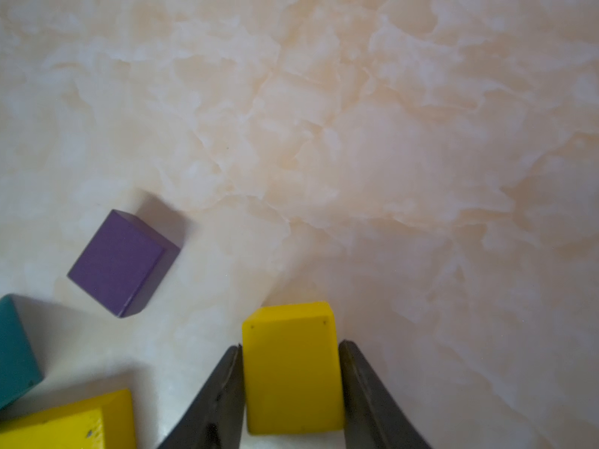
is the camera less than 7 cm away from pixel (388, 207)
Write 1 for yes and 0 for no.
0
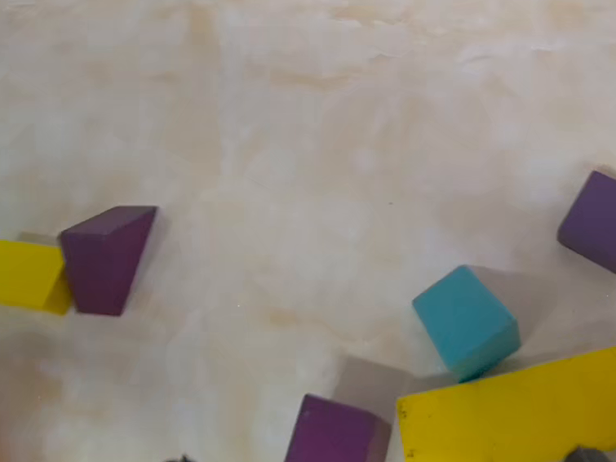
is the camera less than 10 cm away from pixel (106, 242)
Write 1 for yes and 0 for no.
0
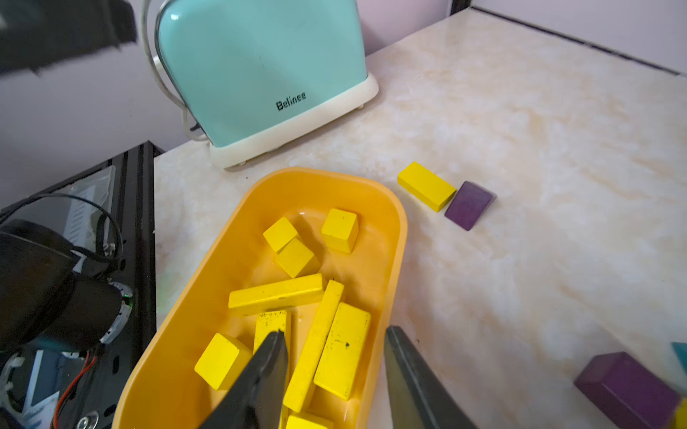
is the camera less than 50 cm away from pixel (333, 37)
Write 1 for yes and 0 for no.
1
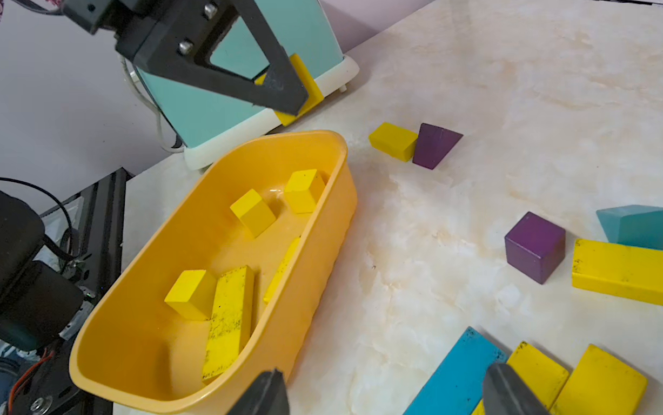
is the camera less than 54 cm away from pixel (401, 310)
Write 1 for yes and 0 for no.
1
